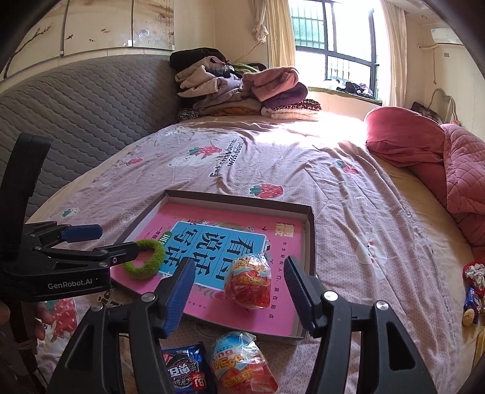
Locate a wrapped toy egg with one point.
249,280
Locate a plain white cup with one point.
Can't see any plain white cup.
